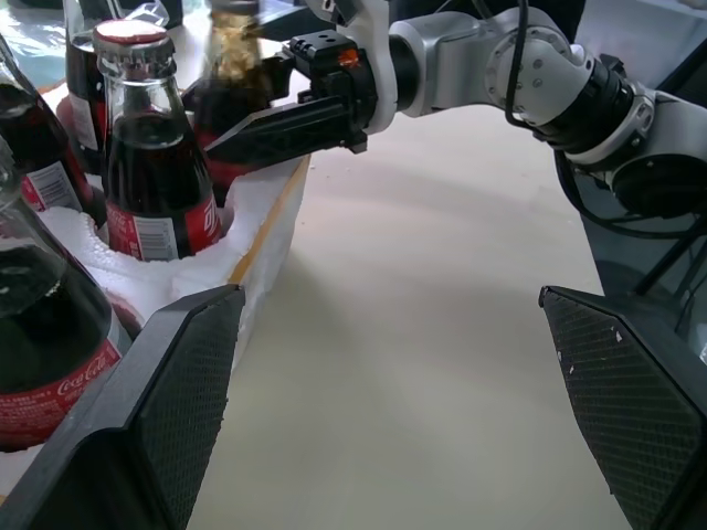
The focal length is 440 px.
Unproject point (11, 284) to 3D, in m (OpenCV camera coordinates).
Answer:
(-0.094, 0.005, 0.118)

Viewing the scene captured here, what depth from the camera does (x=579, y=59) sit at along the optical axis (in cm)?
26.7

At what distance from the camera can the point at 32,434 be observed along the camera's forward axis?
13.6 cm

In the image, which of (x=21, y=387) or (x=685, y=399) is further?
(x=21, y=387)

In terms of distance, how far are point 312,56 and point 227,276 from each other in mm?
129

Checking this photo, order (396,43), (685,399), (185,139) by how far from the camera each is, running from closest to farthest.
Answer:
(685,399)
(185,139)
(396,43)

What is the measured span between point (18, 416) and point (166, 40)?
0.136 metres

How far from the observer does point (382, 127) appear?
256 mm

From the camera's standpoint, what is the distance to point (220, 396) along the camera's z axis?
0.086 metres

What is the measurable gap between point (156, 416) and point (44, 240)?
0.324 feet

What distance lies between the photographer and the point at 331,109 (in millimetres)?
228

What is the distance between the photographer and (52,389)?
134 mm

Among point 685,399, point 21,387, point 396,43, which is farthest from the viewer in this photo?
point 396,43

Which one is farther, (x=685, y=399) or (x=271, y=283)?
(x=271, y=283)

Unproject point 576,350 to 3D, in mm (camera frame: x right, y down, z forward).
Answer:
(45, 17, 88)

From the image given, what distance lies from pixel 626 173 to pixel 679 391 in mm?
295

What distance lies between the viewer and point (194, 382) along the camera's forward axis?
0.074 m

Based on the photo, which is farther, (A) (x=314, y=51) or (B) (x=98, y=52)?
(A) (x=314, y=51)

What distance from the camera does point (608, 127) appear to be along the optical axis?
0.286 meters

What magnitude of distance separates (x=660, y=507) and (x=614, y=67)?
303 millimetres

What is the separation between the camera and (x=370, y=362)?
283mm

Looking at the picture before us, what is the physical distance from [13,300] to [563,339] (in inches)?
5.59

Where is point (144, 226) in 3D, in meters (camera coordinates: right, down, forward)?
(-0.092, -0.018, 0.189)
